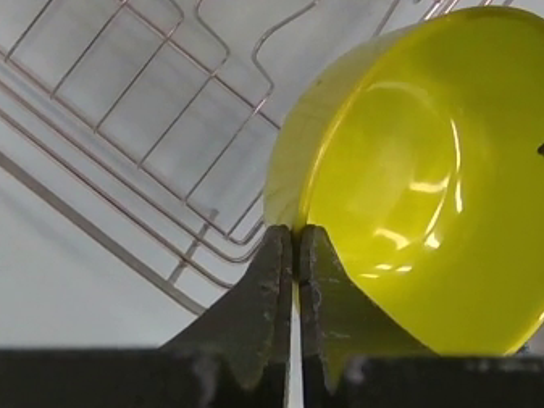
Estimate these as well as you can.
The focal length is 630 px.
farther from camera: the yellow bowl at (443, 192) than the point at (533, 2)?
No.

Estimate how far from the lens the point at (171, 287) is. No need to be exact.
365mm.

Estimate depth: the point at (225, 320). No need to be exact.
88mm.

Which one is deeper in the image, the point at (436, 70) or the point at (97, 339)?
The point at (97, 339).

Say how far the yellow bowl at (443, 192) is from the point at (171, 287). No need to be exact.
196mm.

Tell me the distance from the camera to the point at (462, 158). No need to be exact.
215mm.

